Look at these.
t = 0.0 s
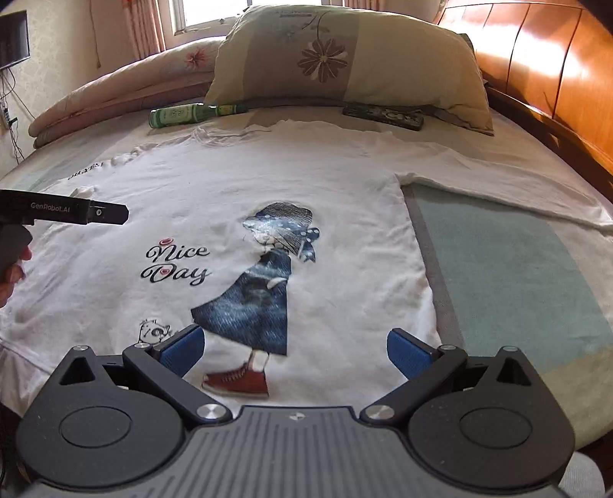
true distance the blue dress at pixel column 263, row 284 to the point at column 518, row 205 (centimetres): 31
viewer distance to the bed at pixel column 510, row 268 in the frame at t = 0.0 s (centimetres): 20
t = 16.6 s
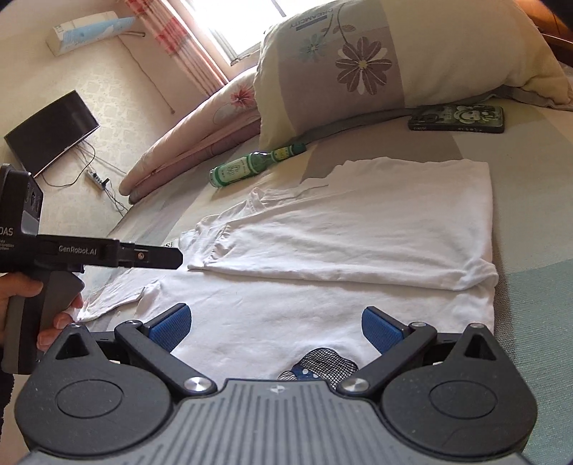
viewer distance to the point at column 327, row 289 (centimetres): 24
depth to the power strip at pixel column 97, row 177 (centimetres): 168
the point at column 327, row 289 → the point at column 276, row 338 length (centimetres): 6
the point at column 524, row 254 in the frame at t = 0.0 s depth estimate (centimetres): 21
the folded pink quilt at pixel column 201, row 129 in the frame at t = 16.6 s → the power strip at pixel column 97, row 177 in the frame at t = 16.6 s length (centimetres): 139
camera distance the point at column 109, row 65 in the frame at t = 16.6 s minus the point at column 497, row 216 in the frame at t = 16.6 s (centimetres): 158
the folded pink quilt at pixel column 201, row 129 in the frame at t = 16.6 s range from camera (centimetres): 87
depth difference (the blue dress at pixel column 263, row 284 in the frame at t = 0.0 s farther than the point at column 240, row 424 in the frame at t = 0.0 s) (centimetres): 16
